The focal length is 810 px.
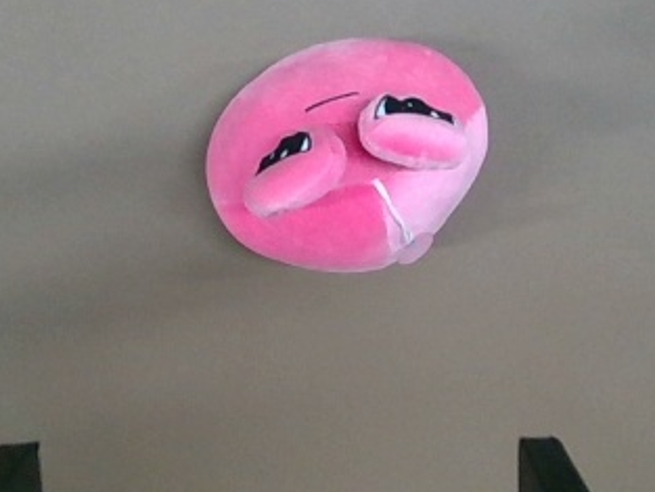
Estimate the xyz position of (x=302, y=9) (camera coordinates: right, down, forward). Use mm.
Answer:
(-18, -174, 582)

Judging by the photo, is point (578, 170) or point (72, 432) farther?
point (72, 432)

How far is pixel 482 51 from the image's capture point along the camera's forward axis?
0.590 meters

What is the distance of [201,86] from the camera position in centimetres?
59.9

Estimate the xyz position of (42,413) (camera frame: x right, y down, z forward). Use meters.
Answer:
(-0.231, 0.134, 0.676)

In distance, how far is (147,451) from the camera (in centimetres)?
68.6

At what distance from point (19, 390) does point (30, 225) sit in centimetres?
14.0

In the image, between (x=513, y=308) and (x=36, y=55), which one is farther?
(x=513, y=308)

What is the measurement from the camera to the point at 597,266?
63.8 centimetres

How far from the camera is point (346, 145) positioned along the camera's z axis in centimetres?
46.0

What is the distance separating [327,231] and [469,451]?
28.7 cm

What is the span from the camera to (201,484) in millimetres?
695

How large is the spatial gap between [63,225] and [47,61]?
0.413 feet

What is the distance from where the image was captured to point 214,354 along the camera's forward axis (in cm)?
66.1

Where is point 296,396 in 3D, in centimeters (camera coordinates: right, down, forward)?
(-2.5, 12.0, 67.2)

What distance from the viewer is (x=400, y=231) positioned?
49.8cm

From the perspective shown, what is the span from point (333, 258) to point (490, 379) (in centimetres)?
22.3

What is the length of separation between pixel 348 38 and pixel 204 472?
14.89 inches

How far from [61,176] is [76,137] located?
1.32 inches

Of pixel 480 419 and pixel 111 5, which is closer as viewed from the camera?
pixel 111 5

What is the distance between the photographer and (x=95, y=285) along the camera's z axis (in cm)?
64.4
